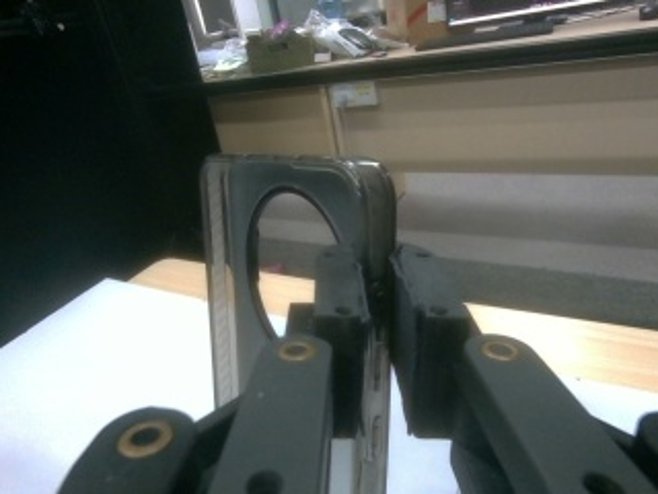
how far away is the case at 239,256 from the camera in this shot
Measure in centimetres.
15.3

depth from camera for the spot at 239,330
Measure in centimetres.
16.0

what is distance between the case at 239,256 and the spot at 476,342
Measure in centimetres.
9.8

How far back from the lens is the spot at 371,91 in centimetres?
165.7

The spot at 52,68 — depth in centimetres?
127.6

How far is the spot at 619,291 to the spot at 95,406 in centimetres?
158.0

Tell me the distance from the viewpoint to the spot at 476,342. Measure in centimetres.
7.2

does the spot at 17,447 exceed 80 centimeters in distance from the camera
no

